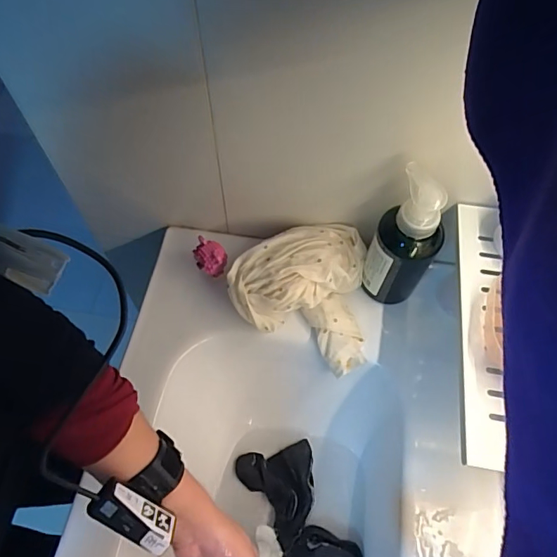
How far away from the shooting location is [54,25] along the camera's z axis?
412 mm

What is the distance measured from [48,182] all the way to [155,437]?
373mm

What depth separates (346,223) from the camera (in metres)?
0.585

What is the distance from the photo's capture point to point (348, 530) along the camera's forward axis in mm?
578

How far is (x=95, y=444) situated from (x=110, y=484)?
0.115 feet

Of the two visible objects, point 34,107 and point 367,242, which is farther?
point 367,242

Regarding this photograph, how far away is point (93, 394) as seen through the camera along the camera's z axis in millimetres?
371

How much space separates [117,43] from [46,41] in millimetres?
75

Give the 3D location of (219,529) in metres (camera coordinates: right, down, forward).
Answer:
(-0.056, 0.238, 0.428)

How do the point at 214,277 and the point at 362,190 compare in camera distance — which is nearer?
the point at 362,190

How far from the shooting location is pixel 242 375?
23.88 inches

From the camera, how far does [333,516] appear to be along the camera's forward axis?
58.9cm

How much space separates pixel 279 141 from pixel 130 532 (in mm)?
408

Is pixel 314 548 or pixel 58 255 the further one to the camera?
pixel 314 548

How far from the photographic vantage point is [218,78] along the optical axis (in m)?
0.456

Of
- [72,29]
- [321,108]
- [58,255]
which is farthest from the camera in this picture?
[321,108]

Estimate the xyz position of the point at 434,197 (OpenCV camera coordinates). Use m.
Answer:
(0.149, -0.078, 0.451)

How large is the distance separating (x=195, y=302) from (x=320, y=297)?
17.0cm

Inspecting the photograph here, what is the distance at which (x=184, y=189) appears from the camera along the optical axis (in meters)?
0.566

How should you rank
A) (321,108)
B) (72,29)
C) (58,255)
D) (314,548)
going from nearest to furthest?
(58,255), (72,29), (321,108), (314,548)

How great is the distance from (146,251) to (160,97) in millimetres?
279

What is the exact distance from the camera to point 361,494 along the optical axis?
0.594 meters

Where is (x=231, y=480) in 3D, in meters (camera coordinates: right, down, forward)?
(-0.063, 0.271, 0.608)
